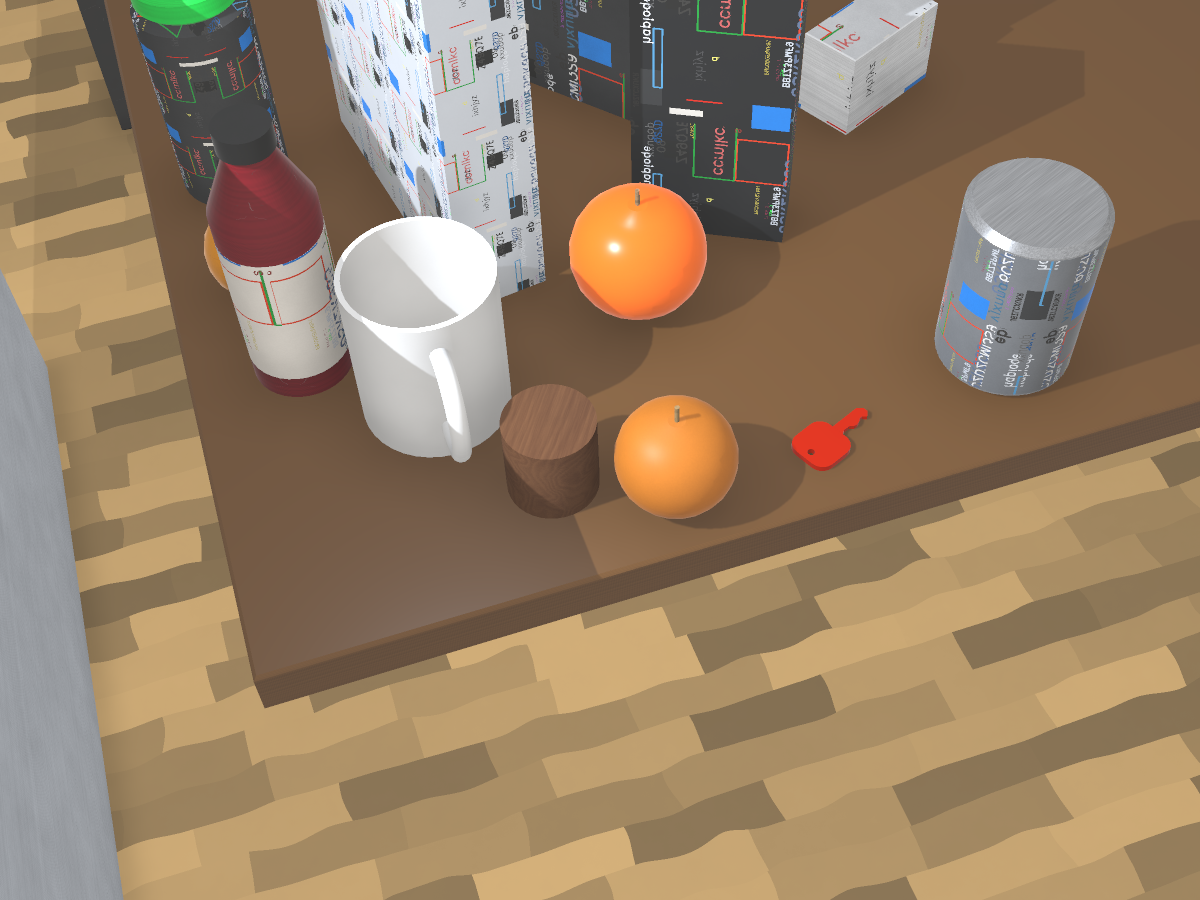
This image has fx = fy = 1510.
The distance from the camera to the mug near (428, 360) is 744 millimeters.
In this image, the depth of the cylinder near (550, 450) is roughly 741 millimeters.
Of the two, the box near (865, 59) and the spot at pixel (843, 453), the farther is the box near (865, 59).
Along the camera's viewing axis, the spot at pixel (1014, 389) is 810 millimeters out.
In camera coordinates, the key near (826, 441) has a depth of 799 millimeters.
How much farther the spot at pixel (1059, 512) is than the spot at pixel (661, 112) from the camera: 1028 millimeters.
